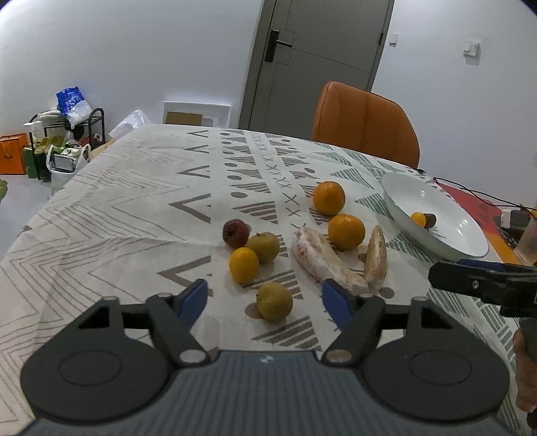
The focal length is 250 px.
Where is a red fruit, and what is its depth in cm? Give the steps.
Location: (236, 232)
Edge pixels: (230, 248), (240, 219)
Apparent size = √((240 - 230)² + (248 - 219)²) = 31 px
Actual size ≈ 2.6 cm
Depth = focal length × actual size / apparent size = 250 × 2.6 / 31 = 21.0 cm
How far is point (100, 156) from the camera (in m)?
0.308
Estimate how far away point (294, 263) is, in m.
0.220
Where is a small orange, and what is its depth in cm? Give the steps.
Location: (244, 265)
Edge pixels: (239, 247), (248, 283)
Apparent size = √((248 - 239)² + (283 - 247)²) = 37 px
Actual size ≈ 2.8 cm
Depth = focal length × actual size / apparent size = 250 × 2.8 / 37 = 18.9 cm
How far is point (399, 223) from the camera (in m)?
0.290
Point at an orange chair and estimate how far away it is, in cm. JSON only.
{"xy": [366, 124], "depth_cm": 78.7}
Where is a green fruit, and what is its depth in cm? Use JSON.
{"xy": [265, 247], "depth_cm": 20.4}
